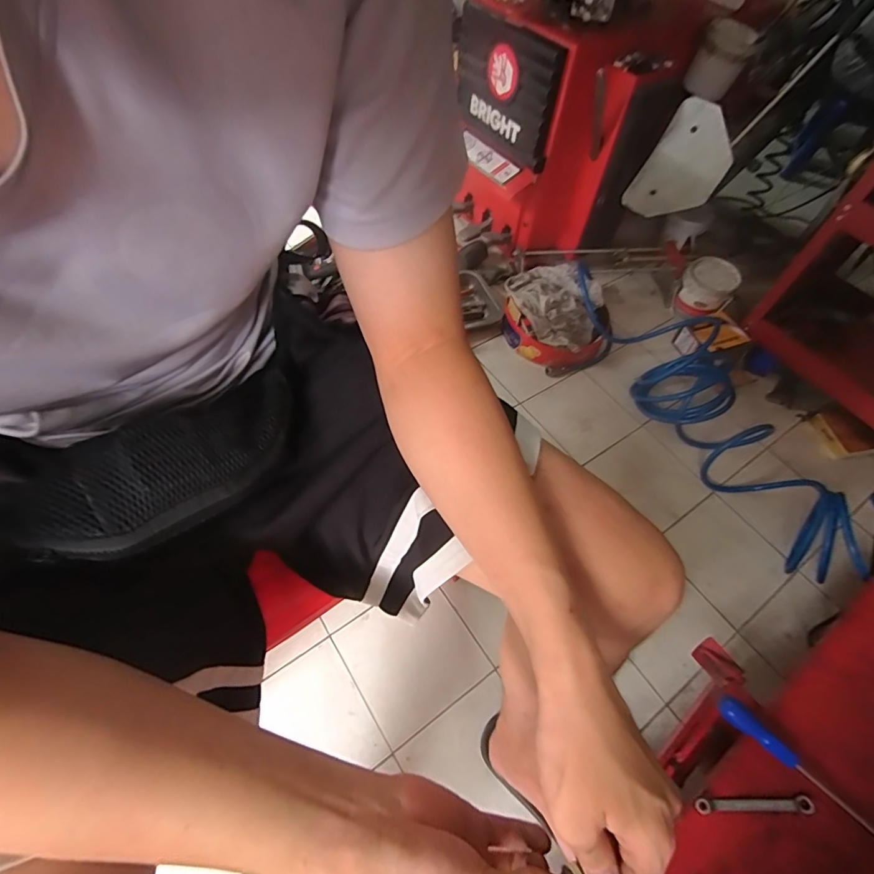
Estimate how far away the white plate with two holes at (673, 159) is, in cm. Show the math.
Edge pixels: (718, 104), (645, 217)
Physical span across the line of sight ≈ 30.3 cm
Span in the image = √((718 − 645)² + (217 − 104)²) = 135 px
Focal length ≈ 460 px
Depth = focal length × physical span ÷ span in the image = 460 × 30.3 ÷ 135 = 103.2 cm
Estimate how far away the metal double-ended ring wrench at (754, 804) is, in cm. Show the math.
Edge pixels: (693, 804), (815, 805)
Physical span across the line of sight ≈ 14.1 cm
Span in the image = √((815 − 693)² + (805 − 804)²) = 122 px
Depth = focal length × physical span ÷ span in the image = 460 × 14.1 ÷ 122 = 53.2 cm
